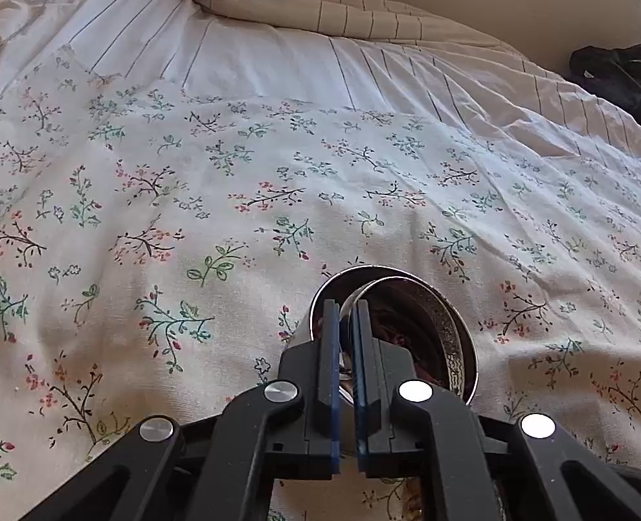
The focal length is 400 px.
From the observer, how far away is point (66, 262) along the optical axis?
24.2cm

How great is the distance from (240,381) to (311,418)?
131mm

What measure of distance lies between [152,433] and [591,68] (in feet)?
3.922

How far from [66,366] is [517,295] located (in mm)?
307

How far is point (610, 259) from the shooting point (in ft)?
1.072

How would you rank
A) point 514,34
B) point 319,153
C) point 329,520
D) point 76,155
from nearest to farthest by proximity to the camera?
1. point 329,520
2. point 76,155
3. point 319,153
4. point 514,34

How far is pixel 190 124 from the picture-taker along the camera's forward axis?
391 mm

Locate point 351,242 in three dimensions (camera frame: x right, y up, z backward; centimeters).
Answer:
(2.3, 1.4, -29.5)

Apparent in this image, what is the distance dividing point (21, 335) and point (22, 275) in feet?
0.130

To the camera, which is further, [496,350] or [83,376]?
[496,350]

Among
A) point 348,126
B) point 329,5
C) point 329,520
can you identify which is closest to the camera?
point 329,520

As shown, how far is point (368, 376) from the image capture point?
0.091m

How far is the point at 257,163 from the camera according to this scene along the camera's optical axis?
360mm

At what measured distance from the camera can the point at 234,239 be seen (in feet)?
0.868

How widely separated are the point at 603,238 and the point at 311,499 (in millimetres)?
396

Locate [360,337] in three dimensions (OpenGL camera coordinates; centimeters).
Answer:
(1.0, -2.1, -10.6)

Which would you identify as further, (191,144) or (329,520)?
(191,144)

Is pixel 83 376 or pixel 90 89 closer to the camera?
pixel 83 376

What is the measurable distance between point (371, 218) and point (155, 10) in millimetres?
576

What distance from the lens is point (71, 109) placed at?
15.10 inches

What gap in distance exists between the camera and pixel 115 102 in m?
0.407

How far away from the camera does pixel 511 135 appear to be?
1.866ft

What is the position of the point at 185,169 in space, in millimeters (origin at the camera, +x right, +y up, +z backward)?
(-121, 78, -335)
